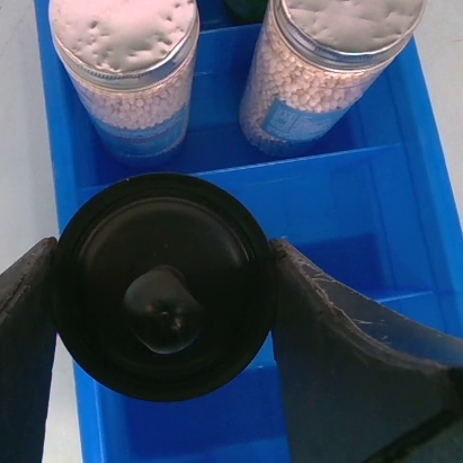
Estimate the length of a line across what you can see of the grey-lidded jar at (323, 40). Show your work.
Actual size ≈ 5.2 cm
Endpoints: (267, 11), (381, 71)
Apparent size = √((381 - 267)² + (71 - 11)²) = 129 px
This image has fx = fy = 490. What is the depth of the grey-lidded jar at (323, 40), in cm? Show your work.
Distance from the camera = focal length × actual size / apparent size = 490 × 5.2 / 129 = 19.8 cm
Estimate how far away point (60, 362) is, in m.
0.311
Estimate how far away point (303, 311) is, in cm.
10.4
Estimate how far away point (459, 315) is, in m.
0.235
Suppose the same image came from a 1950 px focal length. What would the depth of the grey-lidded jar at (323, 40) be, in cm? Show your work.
Distance from the camera = focal length × actual size / apparent size = 1950 × 5.2 / 129 = 78.6 cm
